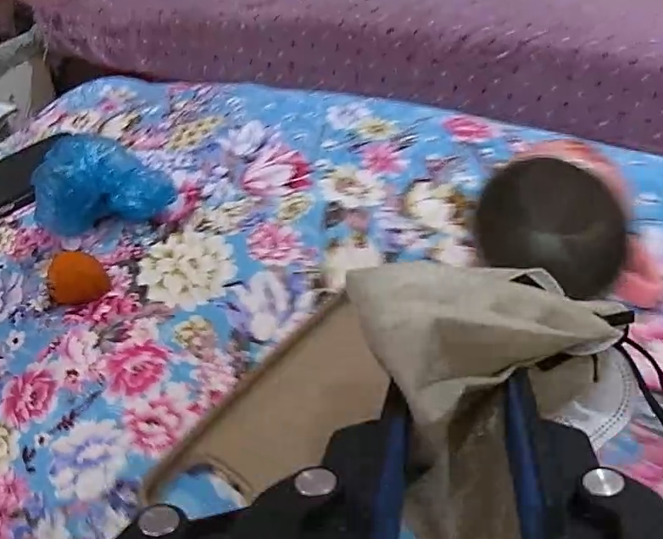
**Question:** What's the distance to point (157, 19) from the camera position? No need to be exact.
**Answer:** 112 centimetres

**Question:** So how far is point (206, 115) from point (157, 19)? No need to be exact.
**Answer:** 89 centimetres

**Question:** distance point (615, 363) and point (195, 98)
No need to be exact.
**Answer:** 44 centimetres

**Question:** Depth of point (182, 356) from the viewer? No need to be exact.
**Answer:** 23 centimetres

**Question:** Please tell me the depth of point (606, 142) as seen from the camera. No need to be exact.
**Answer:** 80 centimetres

